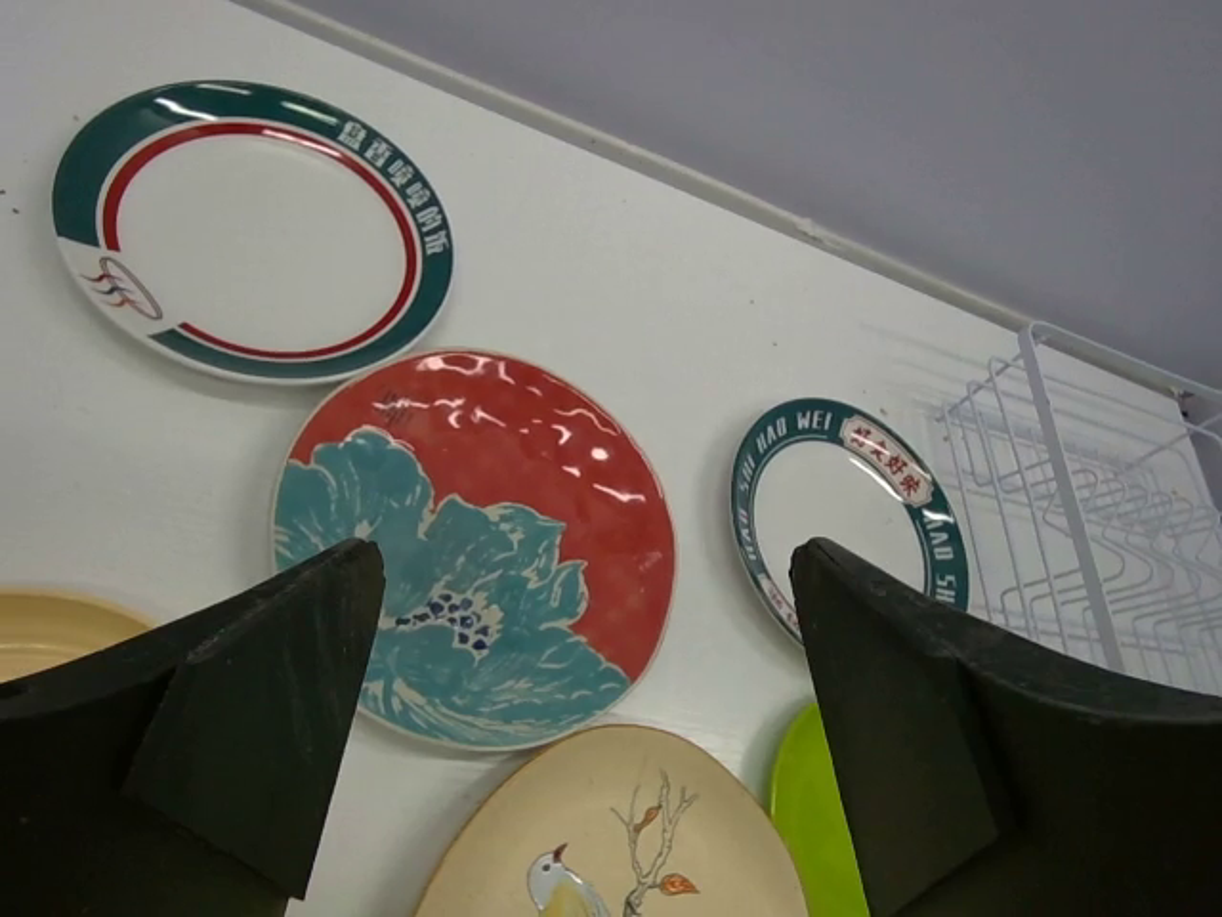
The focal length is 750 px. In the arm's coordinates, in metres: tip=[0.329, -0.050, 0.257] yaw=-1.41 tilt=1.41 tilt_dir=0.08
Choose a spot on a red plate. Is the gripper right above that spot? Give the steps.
Red plate: pixel (478, 545)
Spot straight below the gripper: (391, 729)
Error right in the picture ≈ 0.034 m
Error up in the picture ≈ 0.097 m
Picture right, in the arm's axes = (cos(yaw), sin(yaw)) = (cos(-1.41), sin(-1.41)) = (0.160, -0.987)
Picture up, in the arm's axes = (-sin(yaw), cos(yaw)) = (0.987, 0.160)
Move = error right × picture right + error up × picture up = 0.034 × (0.160, -0.987) + 0.097 × (0.987, 0.160) = (0.101, -0.018) m
Goal = tip + move = (0.329, -0.050) + (0.101, -0.018) = (0.430, -0.068) m
Length of the move = √(0.101² + (-0.018)²) = 0.103 m
Lined up (within 0.02 m)? 0.103 ≥ 0.02, so no
